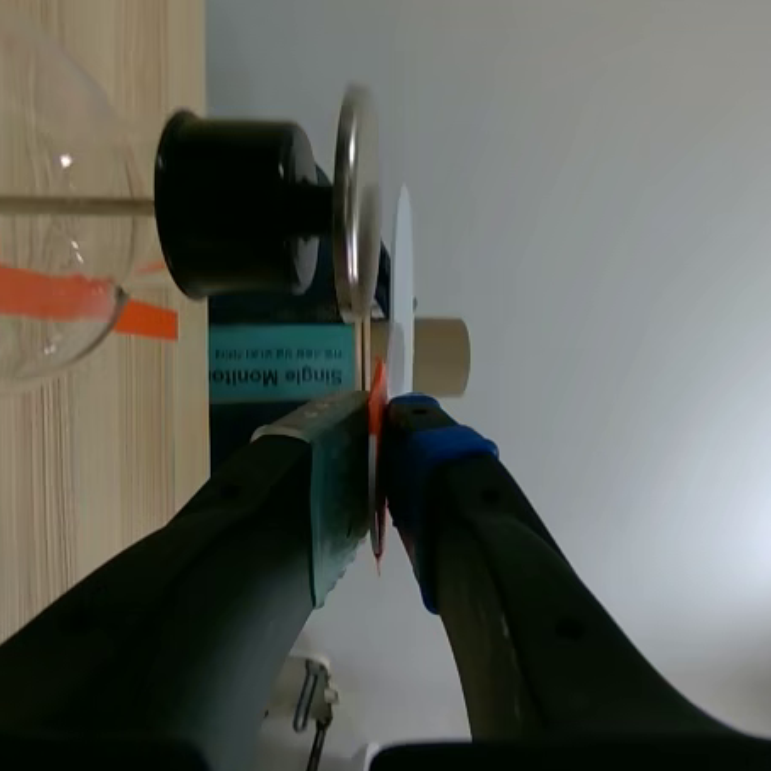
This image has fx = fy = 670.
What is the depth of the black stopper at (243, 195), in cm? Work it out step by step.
Physical size ≈ 3.4 cm
Edge pixels: (243, 121), (243, 291)
Size in pixels = 291 - 121 = 170 px
Distance = focal length · physical size / size in pixels = 670 · 3.4 / 170 = 13.4 cm
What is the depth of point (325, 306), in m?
0.582
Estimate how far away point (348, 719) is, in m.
2.381
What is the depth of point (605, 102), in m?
0.851
